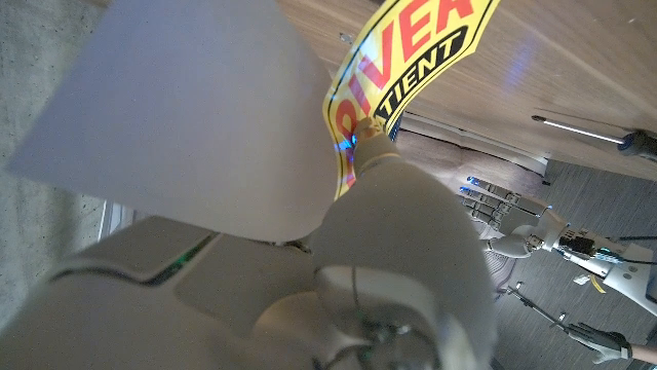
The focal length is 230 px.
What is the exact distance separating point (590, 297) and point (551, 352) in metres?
0.46

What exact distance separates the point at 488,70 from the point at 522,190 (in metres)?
0.92

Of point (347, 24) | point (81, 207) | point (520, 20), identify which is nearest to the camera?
point (520, 20)

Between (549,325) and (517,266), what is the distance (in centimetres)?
40.4

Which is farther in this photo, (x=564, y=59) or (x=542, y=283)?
(x=542, y=283)

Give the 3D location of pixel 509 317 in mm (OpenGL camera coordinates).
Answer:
(1561, -983, -1915)

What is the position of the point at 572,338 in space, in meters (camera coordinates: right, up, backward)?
(1.702, -0.938, -1.563)

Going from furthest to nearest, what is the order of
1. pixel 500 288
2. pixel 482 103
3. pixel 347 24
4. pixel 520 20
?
pixel 500 288 → pixel 482 103 → pixel 347 24 → pixel 520 20

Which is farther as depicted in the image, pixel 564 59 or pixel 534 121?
pixel 534 121

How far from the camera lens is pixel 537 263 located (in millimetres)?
1794

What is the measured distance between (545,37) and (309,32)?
0.23m

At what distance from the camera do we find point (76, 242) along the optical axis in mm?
647

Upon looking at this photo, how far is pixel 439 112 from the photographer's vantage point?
22.38 inches

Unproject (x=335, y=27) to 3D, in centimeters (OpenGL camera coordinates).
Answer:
(1.2, 16.1, -24.3)

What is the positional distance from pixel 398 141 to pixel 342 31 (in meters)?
0.53

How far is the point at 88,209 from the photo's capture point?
2.184 feet

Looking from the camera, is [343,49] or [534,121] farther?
[534,121]

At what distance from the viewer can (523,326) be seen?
1.82 m

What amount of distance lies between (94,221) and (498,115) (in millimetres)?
1076

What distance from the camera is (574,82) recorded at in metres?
0.21

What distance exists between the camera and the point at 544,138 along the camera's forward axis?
0.50 m

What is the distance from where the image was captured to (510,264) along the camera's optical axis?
1077 mm

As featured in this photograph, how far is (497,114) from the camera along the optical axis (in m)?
0.41
